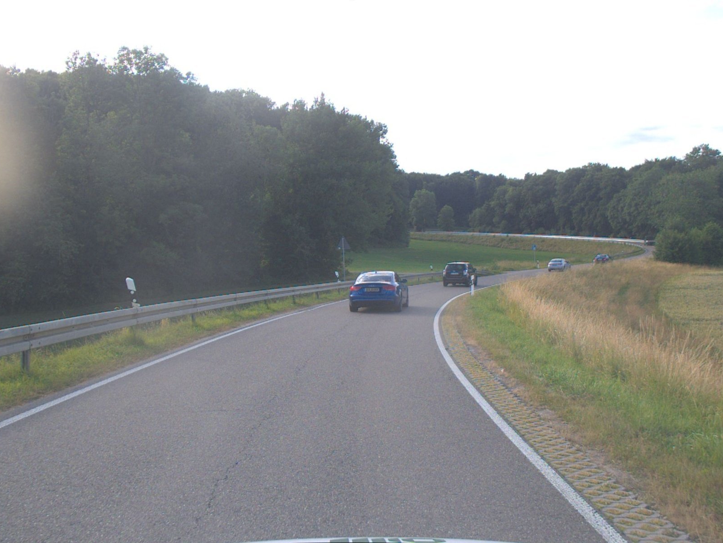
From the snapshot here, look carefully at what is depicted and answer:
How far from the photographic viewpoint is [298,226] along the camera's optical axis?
79854 mm

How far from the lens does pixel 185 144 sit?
76818 millimetres

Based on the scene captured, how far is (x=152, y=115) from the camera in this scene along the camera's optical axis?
223ft

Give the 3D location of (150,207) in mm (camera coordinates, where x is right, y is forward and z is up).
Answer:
(-20846, 71567, 6027)

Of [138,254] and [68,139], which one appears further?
[138,254]

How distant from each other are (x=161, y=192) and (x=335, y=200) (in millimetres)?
18168

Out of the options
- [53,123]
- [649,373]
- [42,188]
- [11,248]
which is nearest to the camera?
[649,373]

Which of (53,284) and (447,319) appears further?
(53,284)

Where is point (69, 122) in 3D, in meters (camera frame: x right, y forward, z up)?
(-25.91, 64.15, 12.57)

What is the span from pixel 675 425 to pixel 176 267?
66980mm

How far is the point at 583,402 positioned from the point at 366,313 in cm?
1605

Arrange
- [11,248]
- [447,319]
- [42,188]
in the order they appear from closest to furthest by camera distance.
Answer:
[447,319] → [11,248] → [42,188]

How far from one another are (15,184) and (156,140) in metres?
14.0

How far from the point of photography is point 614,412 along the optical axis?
8.15 metres

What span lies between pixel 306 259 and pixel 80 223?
24.0 m

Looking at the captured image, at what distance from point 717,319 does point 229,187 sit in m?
46.1

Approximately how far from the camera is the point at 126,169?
68962 mm

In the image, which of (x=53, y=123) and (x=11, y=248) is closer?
(x=11, y=248)

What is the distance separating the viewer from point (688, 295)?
2411 inches

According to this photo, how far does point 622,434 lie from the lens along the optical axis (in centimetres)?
709

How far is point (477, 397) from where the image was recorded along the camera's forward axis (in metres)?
9.12

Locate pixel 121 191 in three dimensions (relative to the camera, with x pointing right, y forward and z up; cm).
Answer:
(-2242, 6773, 709)

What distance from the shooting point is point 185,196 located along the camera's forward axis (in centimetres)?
7613
